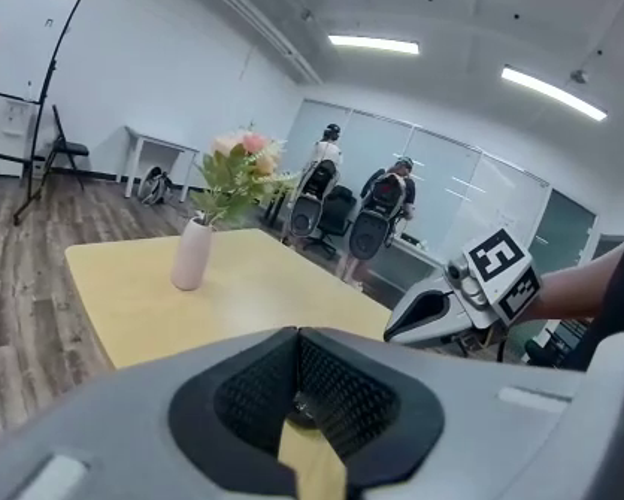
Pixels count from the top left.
Operator: How much farther from the camera is point [284, 138] than point [150, 88]?
Robot: 2.32 meters.
Operator: At what distance from the camera does point [354, 157] appear?
Robot: 3.62 meters.
Operator: What's the z-distance of point [394, 38] from the camera?
Robot: 2.54 meters.
Operator: Please verify whether the lens is less than 7 meters from point [426, 108]. Return a boolean.
Robot: True
Operator: Compute the depth of point [411, 63] in camera coordinates.
Robot: 3.01 meters.
Operator: depth from camera for point [253, 76]
Robot: 3.05 meters.
